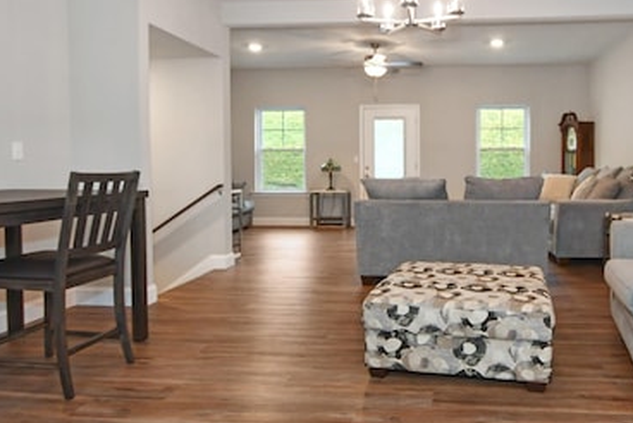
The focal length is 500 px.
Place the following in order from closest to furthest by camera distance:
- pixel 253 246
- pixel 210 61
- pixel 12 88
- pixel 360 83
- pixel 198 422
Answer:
pixel 198 422 < pixel 12 88 < pixel 210 61 < pixel 253 246 < pixel 360 83

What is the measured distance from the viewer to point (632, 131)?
18.1 ft

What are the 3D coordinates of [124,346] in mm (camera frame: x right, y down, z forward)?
(-939, 677, 2854)

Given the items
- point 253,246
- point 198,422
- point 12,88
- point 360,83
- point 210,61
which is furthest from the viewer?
point 360,83

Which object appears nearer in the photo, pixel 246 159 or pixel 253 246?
pixel 253 246

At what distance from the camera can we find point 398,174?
831 cm

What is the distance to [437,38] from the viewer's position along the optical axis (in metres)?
6.10

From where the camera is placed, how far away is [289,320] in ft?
11.3

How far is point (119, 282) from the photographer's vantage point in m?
2.81

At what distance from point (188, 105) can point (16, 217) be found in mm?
2784

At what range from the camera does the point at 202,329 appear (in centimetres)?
339

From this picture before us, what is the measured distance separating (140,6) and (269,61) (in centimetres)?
429

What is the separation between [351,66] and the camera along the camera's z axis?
8.08m

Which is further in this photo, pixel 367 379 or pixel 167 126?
pixel 167 126

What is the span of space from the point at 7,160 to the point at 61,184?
43 cm

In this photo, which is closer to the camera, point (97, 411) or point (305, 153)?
point (97, 411)

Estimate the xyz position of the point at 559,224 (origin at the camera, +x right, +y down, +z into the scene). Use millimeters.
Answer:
(2331, 130, 4510)

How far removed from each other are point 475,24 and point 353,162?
3894mm

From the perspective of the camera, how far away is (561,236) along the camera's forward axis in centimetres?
453

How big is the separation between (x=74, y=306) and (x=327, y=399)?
8.24ft

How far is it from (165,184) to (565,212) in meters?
3.87

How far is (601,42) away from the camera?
19.3 ft

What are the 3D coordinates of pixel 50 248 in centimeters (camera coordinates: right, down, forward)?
(-173, 23, 379)
